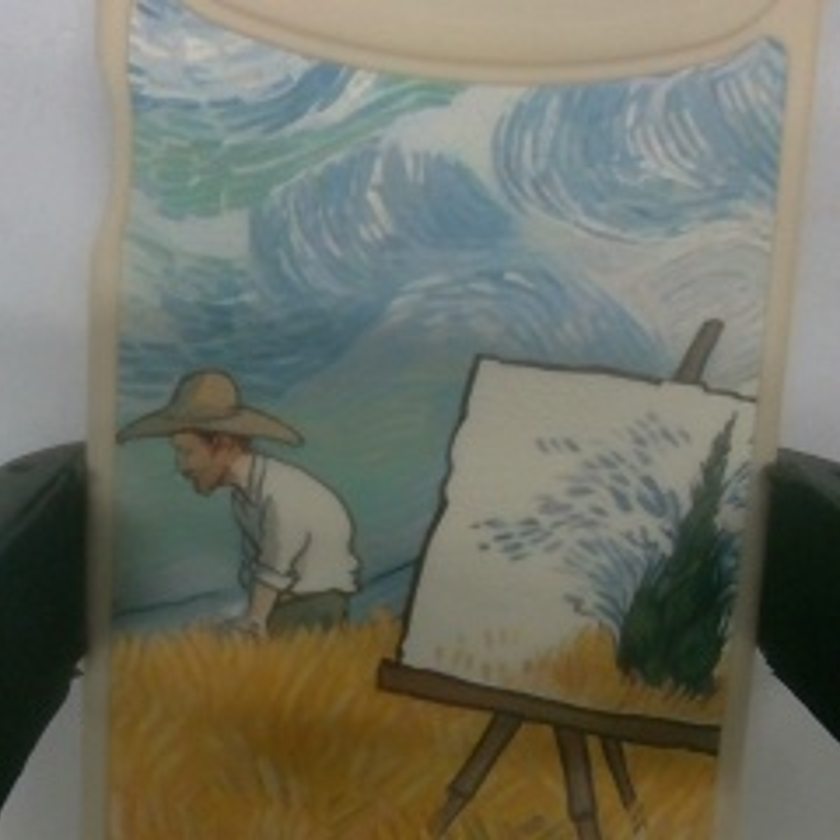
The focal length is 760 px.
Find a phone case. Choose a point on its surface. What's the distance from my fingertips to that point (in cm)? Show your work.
Where the fingertips would meet: at (410, 465), depth ≈ 11.2 cm
Phone case: at (446, 246), depth ≈ 7.5 cm
Forward = object depth − fingertip depth = 7.5 − 11.2 = -3.7 cm
Right of the fingertips ≈ 0.1 cm
Down from the fingertips ≈ -2.4 cm
Total distance = √(forward² + right² + down²) = √((-3.7)² + 0.1² + (-2.4)²) = 4.4 cm
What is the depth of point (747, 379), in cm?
7.8
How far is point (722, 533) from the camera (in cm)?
8.0
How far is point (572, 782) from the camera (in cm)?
7.8
